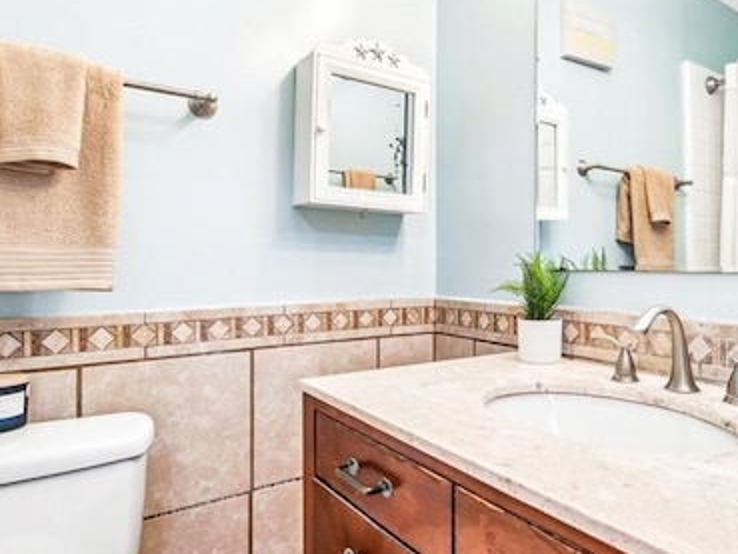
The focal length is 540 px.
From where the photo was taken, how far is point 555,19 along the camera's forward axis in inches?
49.2

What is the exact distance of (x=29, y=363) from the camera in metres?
1.09

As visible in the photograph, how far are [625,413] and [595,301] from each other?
12.7 inches

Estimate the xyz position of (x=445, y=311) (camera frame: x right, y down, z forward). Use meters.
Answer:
(0.23, 0.10, 1.55)

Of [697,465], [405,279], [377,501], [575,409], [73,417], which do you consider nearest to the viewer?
[697,465]

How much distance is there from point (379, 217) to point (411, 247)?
0.14 m

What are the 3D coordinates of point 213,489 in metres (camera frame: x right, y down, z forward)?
(-0.34, 0.47, 1.25)

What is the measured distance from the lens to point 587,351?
115cm

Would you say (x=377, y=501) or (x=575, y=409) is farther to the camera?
(x=575, y=409)

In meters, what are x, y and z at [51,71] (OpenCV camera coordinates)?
(-0.54, -0.35, 1.00)

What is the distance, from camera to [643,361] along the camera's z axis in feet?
3.33

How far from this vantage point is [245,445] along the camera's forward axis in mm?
1287

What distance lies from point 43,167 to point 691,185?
1.17 metres

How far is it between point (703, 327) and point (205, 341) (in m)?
1.02

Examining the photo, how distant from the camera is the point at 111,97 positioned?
3.50ft

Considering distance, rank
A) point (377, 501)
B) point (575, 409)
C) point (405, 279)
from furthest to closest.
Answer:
point (405, 279) → point (575, 409) → point (377, 501)

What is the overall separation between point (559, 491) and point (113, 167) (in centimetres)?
95

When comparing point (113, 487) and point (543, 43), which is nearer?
point (113, 487)

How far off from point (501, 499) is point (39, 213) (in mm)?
896

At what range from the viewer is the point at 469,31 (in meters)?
1.50

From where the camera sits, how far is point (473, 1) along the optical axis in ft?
4.89

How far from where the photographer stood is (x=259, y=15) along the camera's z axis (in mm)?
1325

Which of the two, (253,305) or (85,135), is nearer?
(85,135)
